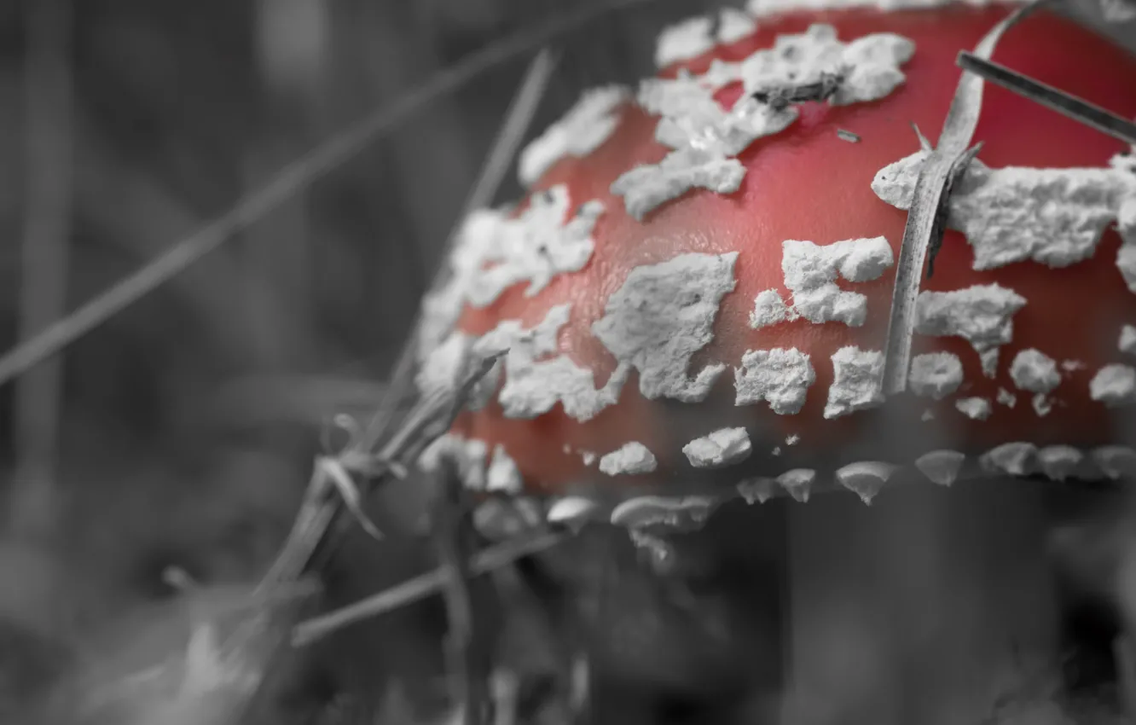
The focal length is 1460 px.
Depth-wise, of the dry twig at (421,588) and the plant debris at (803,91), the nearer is the plant debris.
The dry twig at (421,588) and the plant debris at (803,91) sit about 6.3 centimeters from each other.
